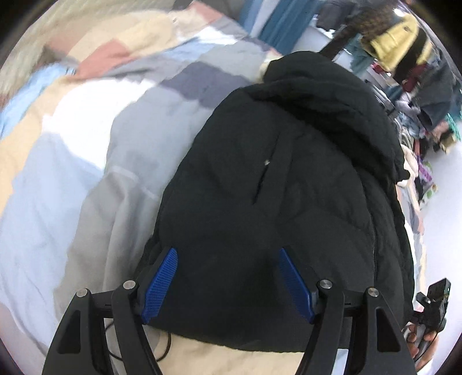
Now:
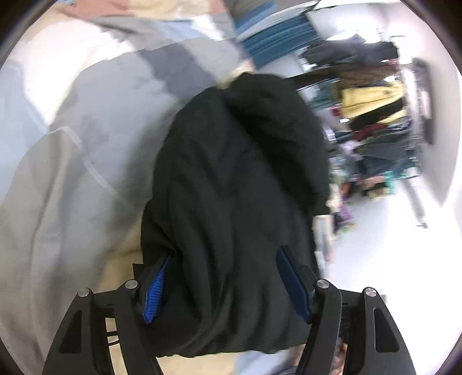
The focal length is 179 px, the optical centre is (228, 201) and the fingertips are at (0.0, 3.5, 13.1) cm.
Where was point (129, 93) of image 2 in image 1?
[165, 121]
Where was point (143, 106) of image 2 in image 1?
[183, 127]
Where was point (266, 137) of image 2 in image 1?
[318, 115]
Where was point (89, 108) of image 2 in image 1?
[131, 145]
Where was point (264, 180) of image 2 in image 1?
[331, 157]
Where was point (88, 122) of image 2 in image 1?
[134, 157]
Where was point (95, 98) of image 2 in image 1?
[134, 135]
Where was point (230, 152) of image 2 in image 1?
[282, 142]
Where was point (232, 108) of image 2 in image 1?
[273, 98]
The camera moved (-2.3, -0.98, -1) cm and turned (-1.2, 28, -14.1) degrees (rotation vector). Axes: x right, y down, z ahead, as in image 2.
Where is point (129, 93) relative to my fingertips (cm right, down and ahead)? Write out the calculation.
Match in image 1: (165, 121)
Lens distortion: too large to triangulate
Estimated depth ≈ 16.1 cm
Right of the camera ≈ -12.0 cm
Down from the camera ≈ -13.0 cm
Offset = (right, down, depth) - fingertips = (-12.0, -13.0, 16.1) - (0.0, 3.5, 13.1) = (-12.0, -16.5, 3.0) cm
Between the fingers? no
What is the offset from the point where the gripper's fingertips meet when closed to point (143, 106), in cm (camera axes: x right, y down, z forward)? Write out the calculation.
Match in image 1: (183, 127)
Lens distortion: too large to triangulate
Estimated depth ≈ 18.1 cm
Right of the camera ≈ -10.6 cm
Down from the camera ≈ -11.9 cm
Offset = (right, down, depth) - fingertips = (-10.6, -11.9, 18.1) - (0.0, 3.5, 13.1) = (-10.6, -15.4, 5.0) cm
Between the fingers? no
